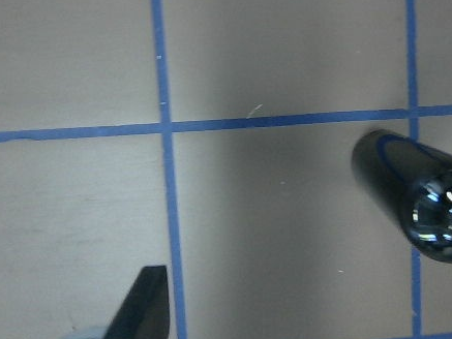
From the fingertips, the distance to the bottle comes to 177 mm.
